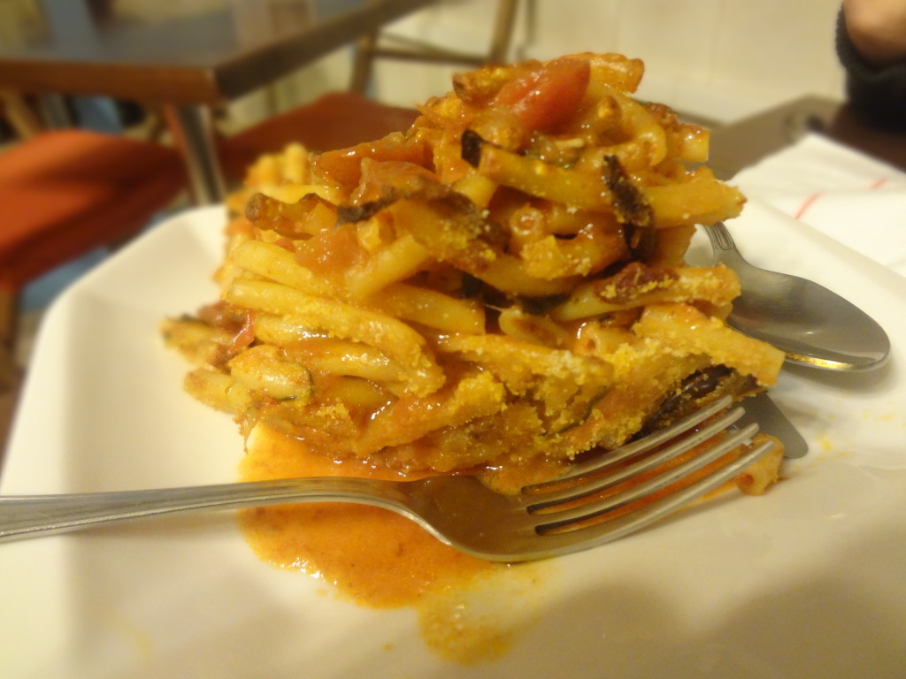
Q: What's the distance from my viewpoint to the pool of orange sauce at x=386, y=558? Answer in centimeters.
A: About 17.5 centimeters.
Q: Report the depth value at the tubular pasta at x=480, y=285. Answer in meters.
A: About 0.173 meters.
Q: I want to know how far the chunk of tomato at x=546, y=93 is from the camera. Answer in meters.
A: About 0.170 meters.
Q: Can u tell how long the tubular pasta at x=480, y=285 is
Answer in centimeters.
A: About 12.1 centimeters.
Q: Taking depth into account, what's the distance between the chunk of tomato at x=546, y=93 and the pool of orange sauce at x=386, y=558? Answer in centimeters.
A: About 10.1 centimeters.
